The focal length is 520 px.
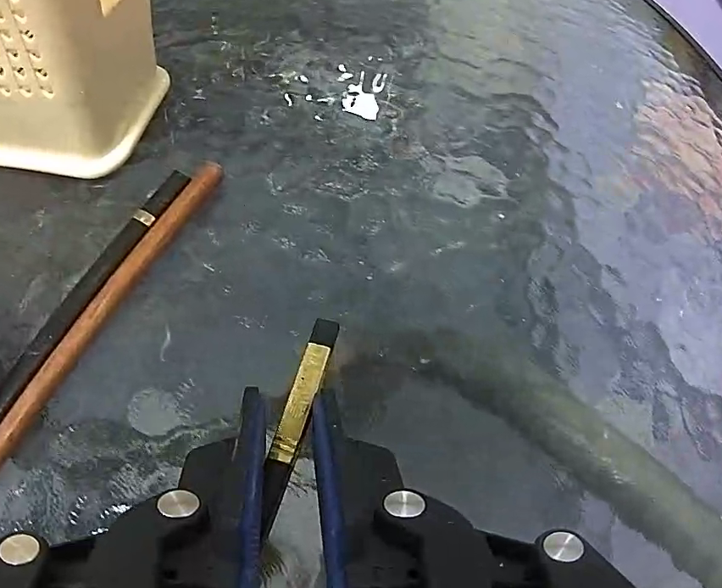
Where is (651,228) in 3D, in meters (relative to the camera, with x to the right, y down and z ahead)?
(0.120, -0.025, 0.190)

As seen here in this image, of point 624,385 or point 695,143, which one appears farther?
point 695,143

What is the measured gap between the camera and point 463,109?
0.207m

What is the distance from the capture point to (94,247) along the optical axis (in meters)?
0.151

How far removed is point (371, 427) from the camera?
0.448 feet

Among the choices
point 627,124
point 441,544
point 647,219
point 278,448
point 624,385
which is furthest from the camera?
point 627,124

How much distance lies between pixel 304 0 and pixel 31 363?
218mm

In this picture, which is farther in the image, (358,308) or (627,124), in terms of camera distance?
(627,124)

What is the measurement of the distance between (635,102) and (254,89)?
0.641 ft

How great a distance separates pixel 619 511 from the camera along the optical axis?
133mm

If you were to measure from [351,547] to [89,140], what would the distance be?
5.94 inches

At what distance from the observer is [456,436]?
0.454ft

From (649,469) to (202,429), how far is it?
135 mm

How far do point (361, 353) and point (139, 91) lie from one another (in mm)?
123

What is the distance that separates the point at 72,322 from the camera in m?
0.131

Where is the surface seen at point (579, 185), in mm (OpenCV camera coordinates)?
(89, -42, 195)

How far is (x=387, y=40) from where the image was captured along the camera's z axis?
0.746 feet

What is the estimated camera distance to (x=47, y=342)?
0.126 m

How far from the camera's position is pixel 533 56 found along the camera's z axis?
0.786ft

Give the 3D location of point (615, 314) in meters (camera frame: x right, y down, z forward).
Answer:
(0.089, 0.008, 0.166)

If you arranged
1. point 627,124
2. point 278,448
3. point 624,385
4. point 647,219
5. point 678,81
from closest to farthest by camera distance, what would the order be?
point 278,448 → point 624,385 → point 647,219 → point 627,124 → point 678,81

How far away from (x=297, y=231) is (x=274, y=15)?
0.441 feet

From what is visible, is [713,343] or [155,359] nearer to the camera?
[155,359]
